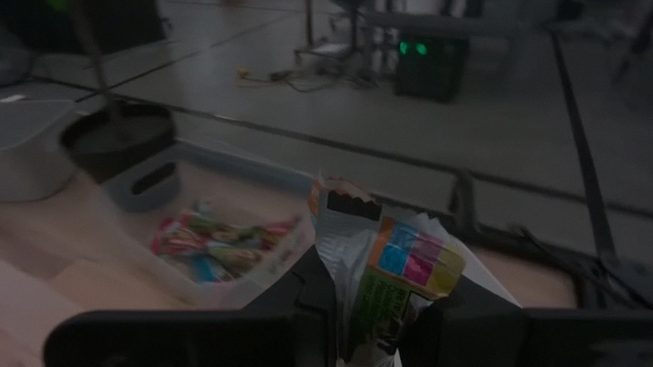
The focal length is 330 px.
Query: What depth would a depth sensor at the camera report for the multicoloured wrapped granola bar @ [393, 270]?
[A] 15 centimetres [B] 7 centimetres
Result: [B]
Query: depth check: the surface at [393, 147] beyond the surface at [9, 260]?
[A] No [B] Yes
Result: [B]
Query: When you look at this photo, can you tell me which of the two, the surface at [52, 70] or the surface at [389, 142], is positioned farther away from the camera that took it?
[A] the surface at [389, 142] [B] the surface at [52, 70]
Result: [B]
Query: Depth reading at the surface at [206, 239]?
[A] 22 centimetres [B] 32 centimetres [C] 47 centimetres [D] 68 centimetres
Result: [B]
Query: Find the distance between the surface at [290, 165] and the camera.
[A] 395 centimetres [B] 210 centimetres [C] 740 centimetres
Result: [B]
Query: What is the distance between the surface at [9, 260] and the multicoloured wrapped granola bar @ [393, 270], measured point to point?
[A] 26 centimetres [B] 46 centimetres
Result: [B]
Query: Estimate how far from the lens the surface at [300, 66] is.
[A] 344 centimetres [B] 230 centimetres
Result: [A]
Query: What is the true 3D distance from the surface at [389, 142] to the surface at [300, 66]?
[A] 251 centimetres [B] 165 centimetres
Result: [B]
